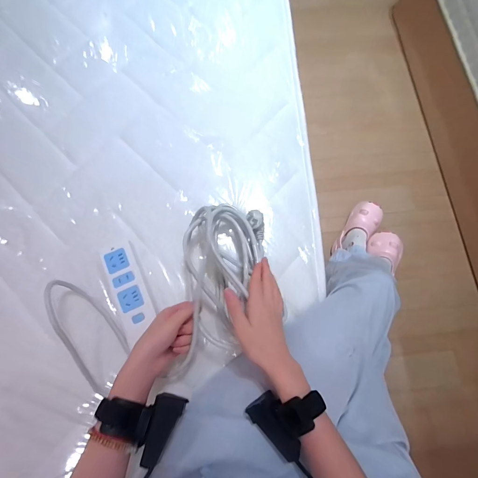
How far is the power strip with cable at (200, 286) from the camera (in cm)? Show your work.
Edge pixels: (48, 320), (264, 220)
True size ≈ 37.3 cm
Size in pixels = sqrt((264 - 48)^2 + (320 - 220)^2) = 238 px
Focal length ≈ 280 px
Depth = focal length * true size / size in pixels = 280 * 37.3 / 238 = 43.9 cm
